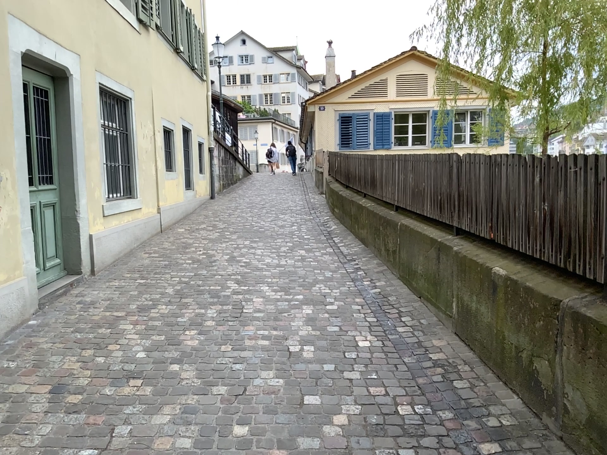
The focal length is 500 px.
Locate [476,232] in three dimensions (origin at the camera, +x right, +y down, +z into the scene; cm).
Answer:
(128, 3, 363)

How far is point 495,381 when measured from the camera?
10.0ft

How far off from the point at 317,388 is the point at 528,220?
5.12ft

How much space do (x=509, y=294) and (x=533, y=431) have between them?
75 centimetres

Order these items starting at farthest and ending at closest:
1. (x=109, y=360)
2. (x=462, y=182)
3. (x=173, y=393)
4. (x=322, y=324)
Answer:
1. (x=322, y=324)
2. (x=462, y=182)
3. (x=109, y=360)
4. (x=173, y=393)

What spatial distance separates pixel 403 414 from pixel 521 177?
1500 millimetres

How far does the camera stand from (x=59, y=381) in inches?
118

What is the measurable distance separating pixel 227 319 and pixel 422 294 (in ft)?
5.78

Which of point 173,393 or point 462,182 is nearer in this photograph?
point 173,393

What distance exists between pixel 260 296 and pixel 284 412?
7.08 feet

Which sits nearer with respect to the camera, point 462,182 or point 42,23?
point 462,182

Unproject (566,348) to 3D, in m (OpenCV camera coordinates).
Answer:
(1.26, 0.57, 2.37)

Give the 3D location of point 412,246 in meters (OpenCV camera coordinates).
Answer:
(1.11, 0.18, 4.90)

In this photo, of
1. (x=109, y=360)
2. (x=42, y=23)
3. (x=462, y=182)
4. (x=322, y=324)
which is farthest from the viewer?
(x=42, y=23)

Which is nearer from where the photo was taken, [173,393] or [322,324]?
[173,393]

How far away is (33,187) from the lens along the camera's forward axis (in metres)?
4.47

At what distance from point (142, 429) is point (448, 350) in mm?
2078

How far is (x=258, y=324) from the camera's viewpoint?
4070mm

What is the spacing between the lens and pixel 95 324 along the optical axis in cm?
395

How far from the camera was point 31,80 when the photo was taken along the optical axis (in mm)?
4555

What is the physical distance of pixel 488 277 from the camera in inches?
126

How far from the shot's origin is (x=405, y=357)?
11.3 ft

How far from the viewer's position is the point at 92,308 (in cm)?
436
